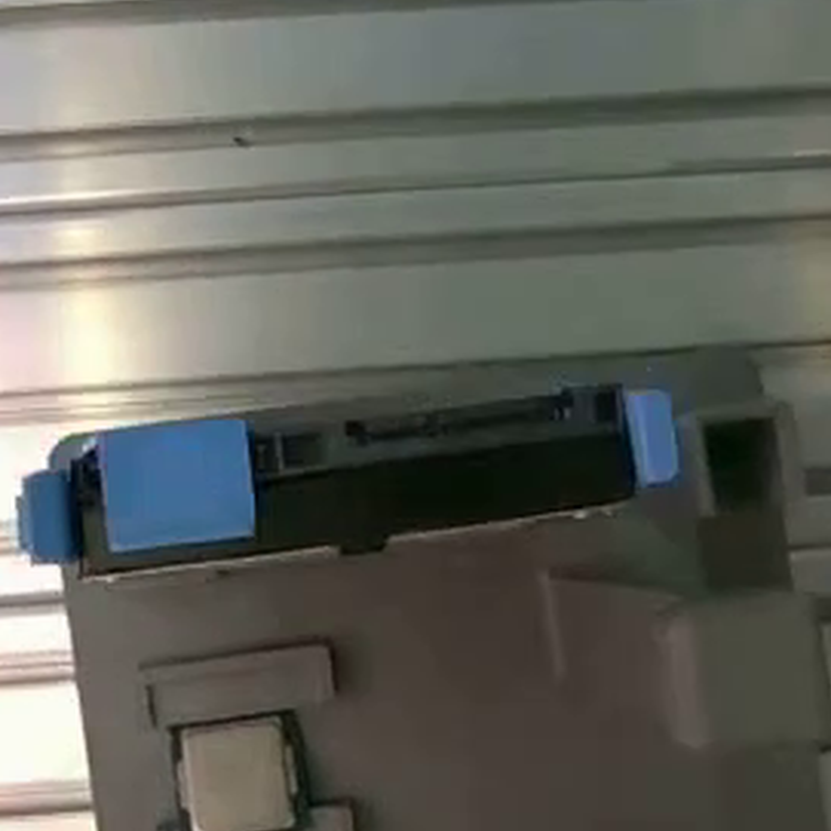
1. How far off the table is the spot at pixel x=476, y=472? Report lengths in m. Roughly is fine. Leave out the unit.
0.16
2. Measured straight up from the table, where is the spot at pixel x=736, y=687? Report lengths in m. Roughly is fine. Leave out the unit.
0.15
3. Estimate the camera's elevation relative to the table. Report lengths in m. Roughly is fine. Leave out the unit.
0.37
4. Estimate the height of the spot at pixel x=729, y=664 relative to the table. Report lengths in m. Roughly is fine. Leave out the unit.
0.15
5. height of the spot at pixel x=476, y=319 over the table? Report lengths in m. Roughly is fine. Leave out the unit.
0.00
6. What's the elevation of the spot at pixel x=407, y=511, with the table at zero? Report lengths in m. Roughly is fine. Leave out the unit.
0.16
